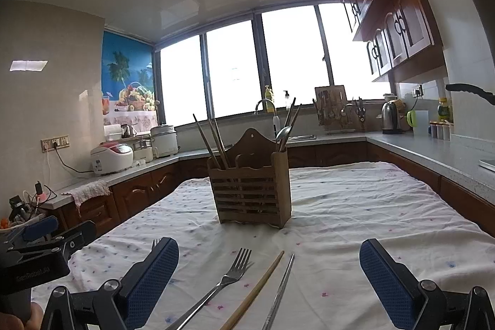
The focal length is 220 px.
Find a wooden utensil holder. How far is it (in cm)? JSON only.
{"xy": [252, 191], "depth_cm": 39.7}
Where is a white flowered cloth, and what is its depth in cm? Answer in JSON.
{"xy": [369, 216], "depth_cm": 37.1}
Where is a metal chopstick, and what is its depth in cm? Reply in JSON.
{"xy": [270, 314], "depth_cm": 19.2}
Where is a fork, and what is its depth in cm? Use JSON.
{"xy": [210, 290], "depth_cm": 23.4}
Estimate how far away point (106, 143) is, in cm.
136.1
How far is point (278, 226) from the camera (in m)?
0.396
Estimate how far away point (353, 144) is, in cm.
136.5
